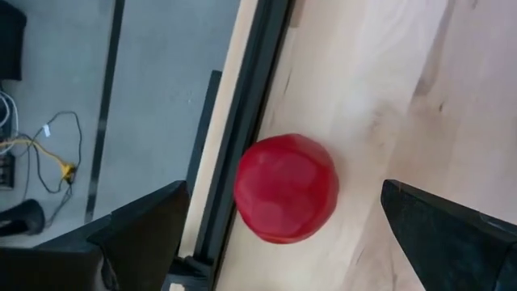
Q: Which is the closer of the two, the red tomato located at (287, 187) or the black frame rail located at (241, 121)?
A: the red tomato
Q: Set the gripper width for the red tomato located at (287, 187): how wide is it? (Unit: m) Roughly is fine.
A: 0.06 m
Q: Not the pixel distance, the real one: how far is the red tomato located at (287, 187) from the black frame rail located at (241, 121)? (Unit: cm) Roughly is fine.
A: 7 cm
